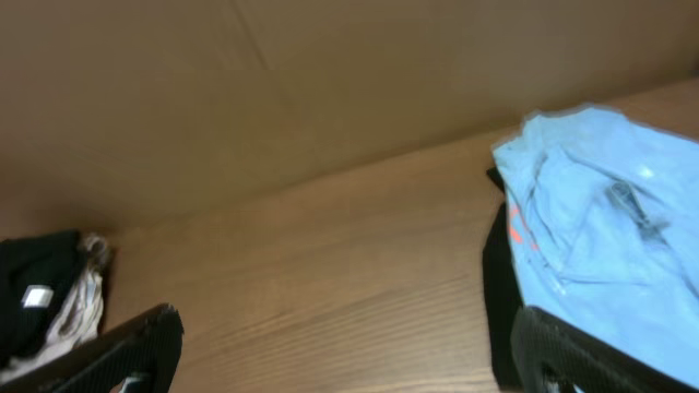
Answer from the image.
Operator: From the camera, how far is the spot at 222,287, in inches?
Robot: 23.4 in
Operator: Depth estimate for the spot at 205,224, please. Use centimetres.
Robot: 70.4 cm
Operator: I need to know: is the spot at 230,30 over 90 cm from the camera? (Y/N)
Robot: N
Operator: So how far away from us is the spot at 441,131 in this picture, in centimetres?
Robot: 62.9 cm
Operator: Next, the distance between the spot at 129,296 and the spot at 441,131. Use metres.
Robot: 0.642 m
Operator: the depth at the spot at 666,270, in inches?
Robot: 15.6 in
